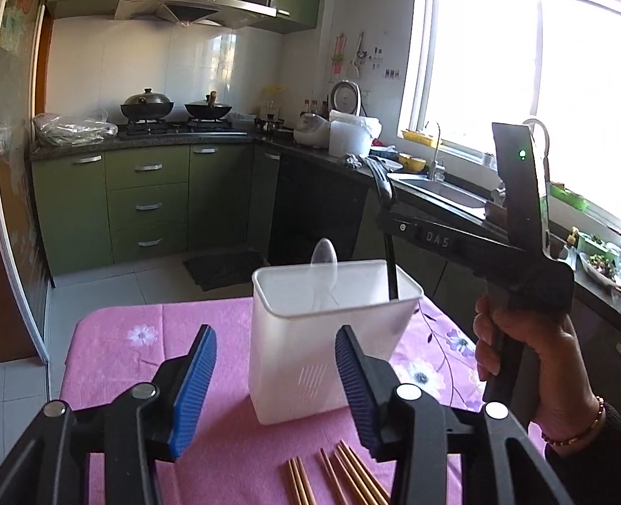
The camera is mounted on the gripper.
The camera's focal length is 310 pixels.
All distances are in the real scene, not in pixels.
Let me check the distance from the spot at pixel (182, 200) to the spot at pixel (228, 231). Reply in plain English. Just about 0.39 meters.
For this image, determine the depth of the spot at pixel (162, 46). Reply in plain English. 1.51 meters.
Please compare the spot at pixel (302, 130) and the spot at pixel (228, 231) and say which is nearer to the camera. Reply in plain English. The closer one is the spot at pixel (302, 130).
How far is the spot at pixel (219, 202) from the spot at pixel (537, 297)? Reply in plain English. Roughly 1.78 meters in a straight line.
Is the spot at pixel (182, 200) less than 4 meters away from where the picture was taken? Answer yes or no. Yes.
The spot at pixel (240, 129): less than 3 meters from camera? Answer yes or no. Yes.
